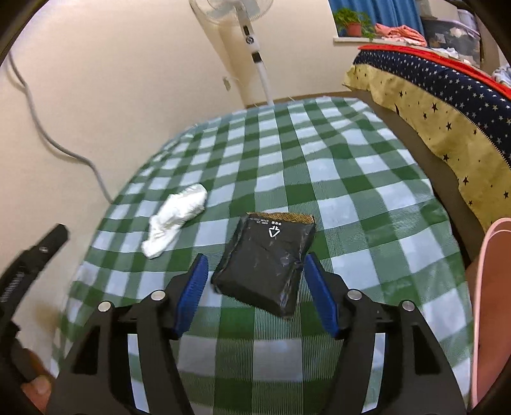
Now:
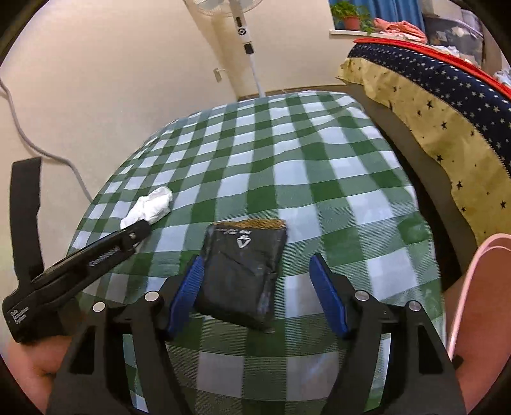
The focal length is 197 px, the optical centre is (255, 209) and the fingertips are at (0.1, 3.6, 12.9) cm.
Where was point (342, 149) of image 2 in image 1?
[364, 148]
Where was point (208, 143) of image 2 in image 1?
[233, 146]
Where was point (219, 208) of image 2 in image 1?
[256, 202]
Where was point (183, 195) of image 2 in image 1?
[217, 193]
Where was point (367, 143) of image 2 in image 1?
[385, 143]
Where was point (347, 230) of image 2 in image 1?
[381, 216]
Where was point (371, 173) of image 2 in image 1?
[393, 169]
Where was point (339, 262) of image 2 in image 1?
[377, 243]
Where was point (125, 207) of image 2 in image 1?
[151, 206]
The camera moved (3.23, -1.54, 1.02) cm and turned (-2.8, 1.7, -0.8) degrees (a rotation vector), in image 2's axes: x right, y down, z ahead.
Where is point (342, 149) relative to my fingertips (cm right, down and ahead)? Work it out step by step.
Match in image 1: (364, 148)
Lens distortion: too large to triangulate
Depth ≈ 19.4 cm
Right of the camera ≈ 9.5 cm
Down from the camera ≈ -6.7 cm
Offset = (right, down, depth) - fingertips = (9.5, -6.7, 19.4) - (0.1, 3.6, 12.9) = (9.4, -10.3, 6.5) cm
Between the fingers? no
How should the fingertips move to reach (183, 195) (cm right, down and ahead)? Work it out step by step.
Match in image 1: (217, 193)
Lens distortion: too large to triangulate
Depth ≈ 22.0 cm
Right of the camera ≈ -8.4 cm
Down from the camera ≈ -1.7 cm
Offset = (right, down, depth) - fingertips = (-8.4, -1.7, 22.0) - (0.1, 3.6, 12.9) = (-8.5, -5.3, 9.1) cm
Between the fingers? no
